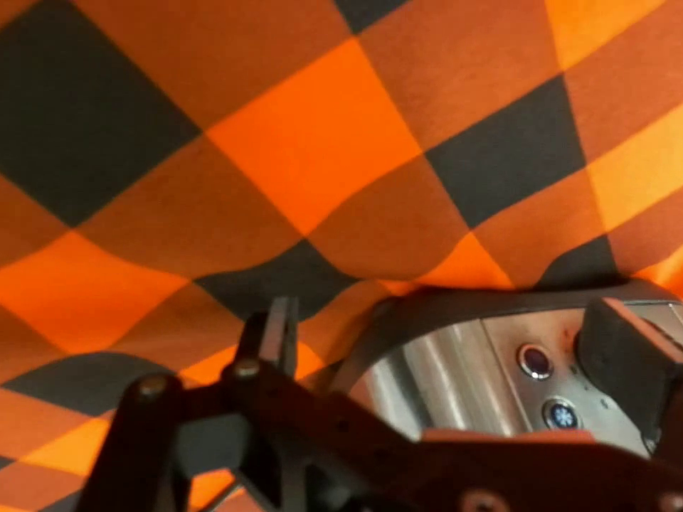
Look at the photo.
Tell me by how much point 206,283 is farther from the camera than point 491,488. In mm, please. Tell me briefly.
Subtracting the depth of point 491,488 from that of point 206,283 gives 76 millimetres.
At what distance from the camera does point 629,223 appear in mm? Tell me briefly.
In camera coordinates, point 629,223 has a depth of 171 millimetres.
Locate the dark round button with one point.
535,361
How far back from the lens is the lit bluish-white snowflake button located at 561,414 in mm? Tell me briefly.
The depth of the lit bluish-white snowflake button located at 561,414 is 147 millimetres.
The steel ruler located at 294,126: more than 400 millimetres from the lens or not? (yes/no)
I don't see the steel ruler anywhere in the frame.
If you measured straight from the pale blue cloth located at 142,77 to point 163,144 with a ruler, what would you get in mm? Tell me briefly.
I can't spot any pale blue cloth.
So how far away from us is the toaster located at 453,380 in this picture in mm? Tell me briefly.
The toaster located at 453,380 is at a depth of 149 millimetres.
